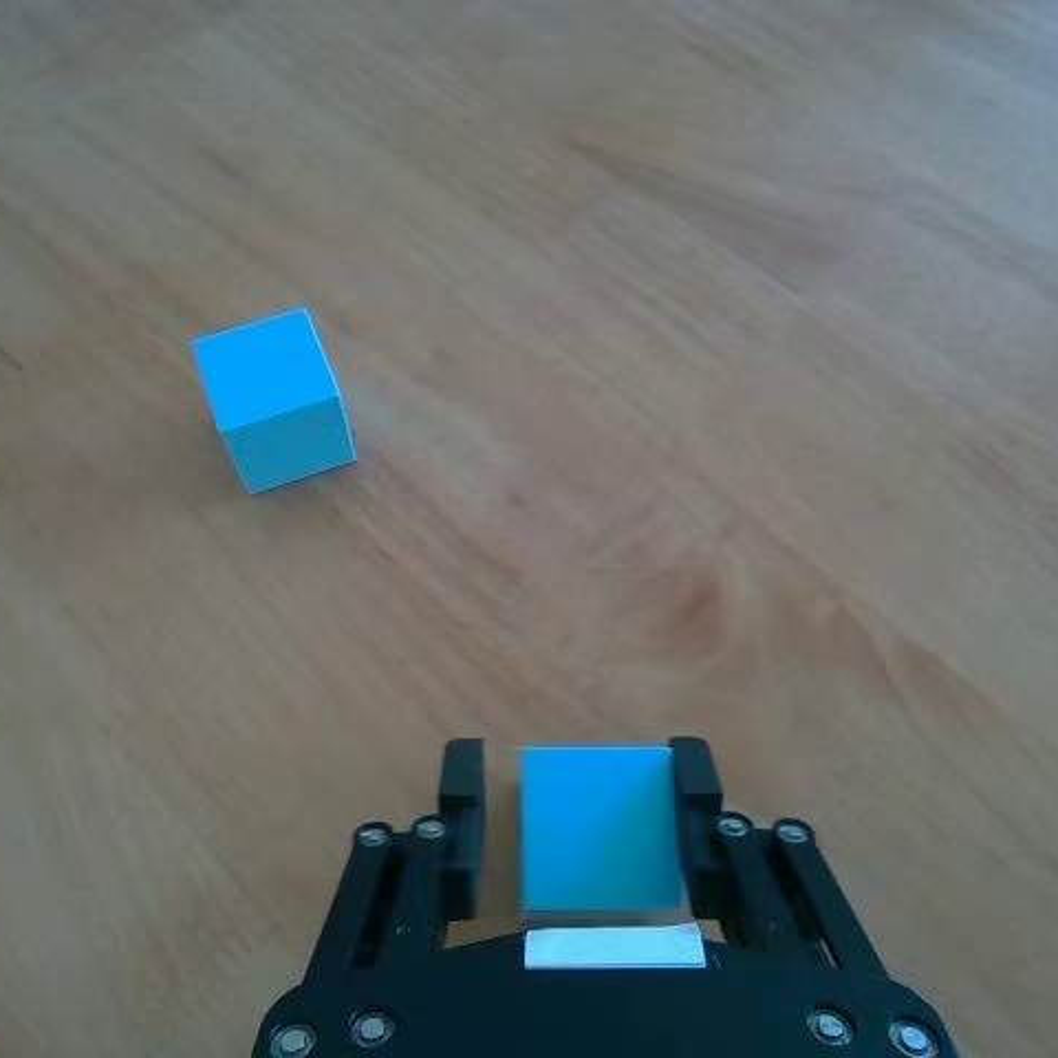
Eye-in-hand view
Q: Before I do anything, I need to know how wide the blue block @ column 265, row 375 is.
A: about 3.0 cm
